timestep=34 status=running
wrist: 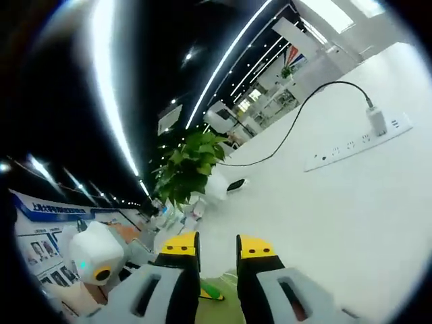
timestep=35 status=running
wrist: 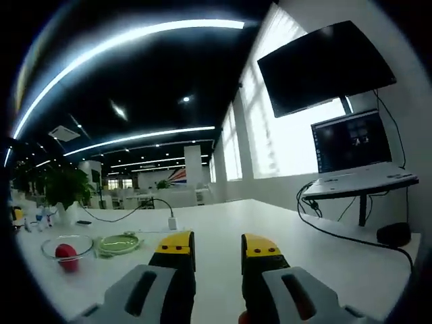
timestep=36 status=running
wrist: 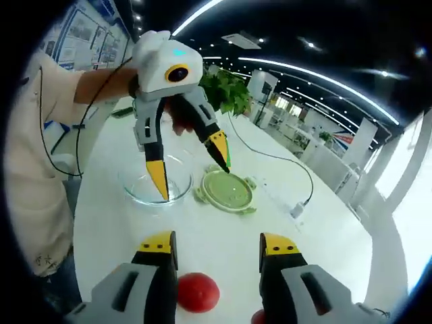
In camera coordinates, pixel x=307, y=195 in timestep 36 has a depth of 58 centimeters.
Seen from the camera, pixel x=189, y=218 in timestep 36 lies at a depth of 30 centimeters.
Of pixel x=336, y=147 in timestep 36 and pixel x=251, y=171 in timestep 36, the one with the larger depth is pixel x=336, y=147 in timestep 36.
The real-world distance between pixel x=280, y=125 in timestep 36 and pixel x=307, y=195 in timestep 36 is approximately 453 centimeters.
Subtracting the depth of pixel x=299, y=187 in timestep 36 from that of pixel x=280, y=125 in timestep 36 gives 391 centimeters.
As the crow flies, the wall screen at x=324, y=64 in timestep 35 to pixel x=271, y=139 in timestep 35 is 129 centimeters.
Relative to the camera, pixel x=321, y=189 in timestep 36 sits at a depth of 71 centimeters.
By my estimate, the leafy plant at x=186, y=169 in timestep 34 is 52 centimeters from the camera.
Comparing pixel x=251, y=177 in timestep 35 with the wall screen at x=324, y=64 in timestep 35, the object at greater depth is pixel x=251, y=177 in timestep 35.
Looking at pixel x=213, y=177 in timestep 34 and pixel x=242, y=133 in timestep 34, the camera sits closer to pixel x=213, y=177 in timestep 34.
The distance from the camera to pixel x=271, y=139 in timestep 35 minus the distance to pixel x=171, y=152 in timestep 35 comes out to -366 centimeters.
